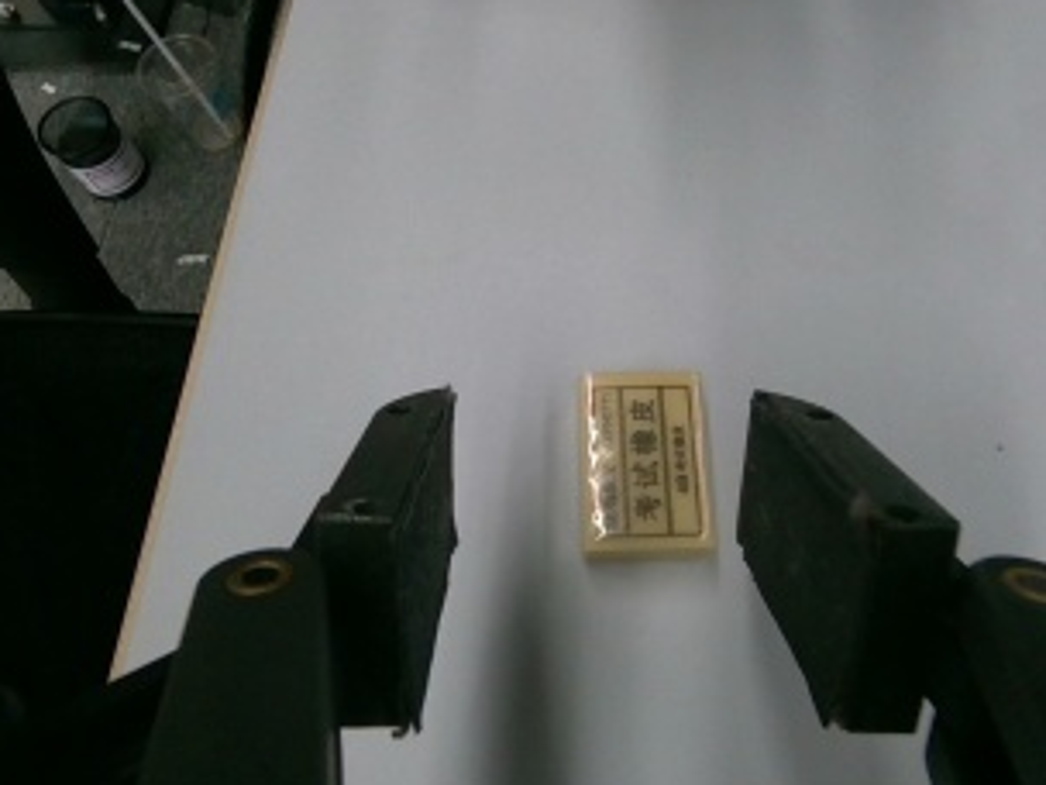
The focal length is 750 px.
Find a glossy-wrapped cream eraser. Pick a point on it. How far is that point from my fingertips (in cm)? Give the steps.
Where the fingertips would meet: at (584, 436), depth ≈ 11.2 cm
Glossy-wrapped cream eraser: at (645, 469), depth ≈ 13.2 cm
Ahead = object depth - fingertip depth = 13.2 - 11.2 = 2.0 cm
Right of the fingertips ≈ 1.2 cm
Down from the fingertips ≈ 0.7 cm
Distance = √(ahead² + right² + down²) = √(2.0² + 1.2² + 0.7²) = 2.4 cm
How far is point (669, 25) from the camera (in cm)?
18.4
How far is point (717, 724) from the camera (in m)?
0.128
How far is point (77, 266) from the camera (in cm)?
41.3
